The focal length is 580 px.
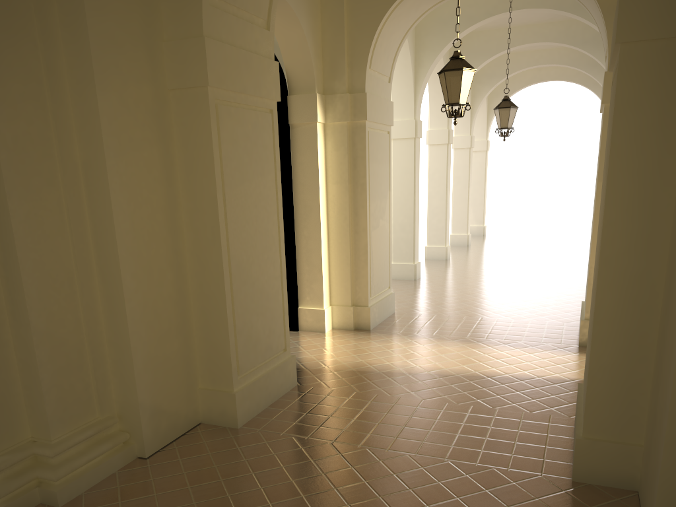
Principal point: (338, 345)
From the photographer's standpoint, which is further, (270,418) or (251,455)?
(270,418)

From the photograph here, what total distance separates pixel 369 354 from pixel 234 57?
4.69 metres

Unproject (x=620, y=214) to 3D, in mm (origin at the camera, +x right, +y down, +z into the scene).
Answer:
(2214, -1032, 4536)

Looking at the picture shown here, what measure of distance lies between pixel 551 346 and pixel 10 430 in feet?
24.8

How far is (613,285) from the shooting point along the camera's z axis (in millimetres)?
4694

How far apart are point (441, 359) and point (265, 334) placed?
3.00 metres

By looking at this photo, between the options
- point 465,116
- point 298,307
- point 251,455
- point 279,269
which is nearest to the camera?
point 251,455

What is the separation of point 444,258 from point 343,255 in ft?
30.2

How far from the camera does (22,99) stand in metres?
4.65

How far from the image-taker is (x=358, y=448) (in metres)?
5.96

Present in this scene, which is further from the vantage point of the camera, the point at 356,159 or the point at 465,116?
the point at 465,116

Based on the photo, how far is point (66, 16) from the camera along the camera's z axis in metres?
4.82

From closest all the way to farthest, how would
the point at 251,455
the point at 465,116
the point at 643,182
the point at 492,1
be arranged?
the point at 643,182 < the point at 251,455 < the point at 492,1 < the point at 465,116

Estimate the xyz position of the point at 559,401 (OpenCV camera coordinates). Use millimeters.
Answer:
(2692, 672, 7027)

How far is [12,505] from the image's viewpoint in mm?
4859

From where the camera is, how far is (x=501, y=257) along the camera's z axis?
62.3 ft

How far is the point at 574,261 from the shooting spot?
58.1 ft

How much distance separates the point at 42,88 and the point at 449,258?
15521 millimetres

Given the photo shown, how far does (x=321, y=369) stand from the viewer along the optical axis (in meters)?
8.45

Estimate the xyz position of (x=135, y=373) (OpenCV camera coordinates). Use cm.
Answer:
(-197, 27, 563)

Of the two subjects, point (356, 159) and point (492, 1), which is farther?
point (492, 1)

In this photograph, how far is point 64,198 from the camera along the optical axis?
5.09m

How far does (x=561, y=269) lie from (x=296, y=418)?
1215cm
